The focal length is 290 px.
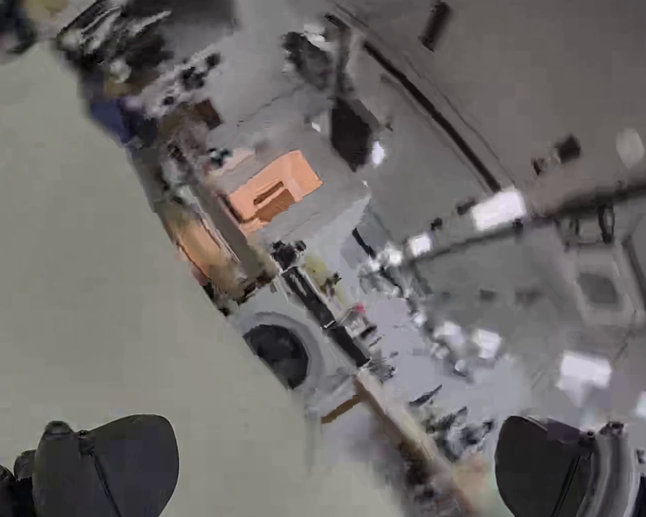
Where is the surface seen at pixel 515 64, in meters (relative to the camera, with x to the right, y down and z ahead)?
(2.736, -2.907, 2.957)

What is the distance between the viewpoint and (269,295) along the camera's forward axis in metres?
1.281

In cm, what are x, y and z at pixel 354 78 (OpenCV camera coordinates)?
(51.4, -311.0, 436.4)

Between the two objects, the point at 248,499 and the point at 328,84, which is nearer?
the point at 248,499

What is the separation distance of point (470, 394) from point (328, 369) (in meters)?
6.111

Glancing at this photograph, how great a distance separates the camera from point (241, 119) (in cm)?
574.4

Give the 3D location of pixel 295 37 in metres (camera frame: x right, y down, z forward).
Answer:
(-0.614, -4.506, 4.782)

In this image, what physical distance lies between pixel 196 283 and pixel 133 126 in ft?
10.311

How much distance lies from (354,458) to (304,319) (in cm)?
63.7

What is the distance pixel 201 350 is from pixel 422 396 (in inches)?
255.64

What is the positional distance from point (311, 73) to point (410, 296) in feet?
23.117

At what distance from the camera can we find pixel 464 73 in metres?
3.893

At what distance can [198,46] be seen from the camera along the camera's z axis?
146.53 inches

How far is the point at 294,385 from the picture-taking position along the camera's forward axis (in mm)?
1278

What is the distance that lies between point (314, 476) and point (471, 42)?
5328 mm

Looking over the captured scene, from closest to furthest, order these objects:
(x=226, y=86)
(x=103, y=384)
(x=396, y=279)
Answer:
(x=103, y=384) → (x=226, y=86) → (x=396, y=279)

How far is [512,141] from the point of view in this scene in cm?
404.7

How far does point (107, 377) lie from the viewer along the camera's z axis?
280 millimetres

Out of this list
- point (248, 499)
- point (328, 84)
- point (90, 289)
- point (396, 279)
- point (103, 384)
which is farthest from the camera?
point (396, 279)

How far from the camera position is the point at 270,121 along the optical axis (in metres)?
5.779

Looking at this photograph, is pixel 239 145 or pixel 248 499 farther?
pixel 239 145

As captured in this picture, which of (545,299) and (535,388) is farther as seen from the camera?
(545,299)

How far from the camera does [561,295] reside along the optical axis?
526.1 cm
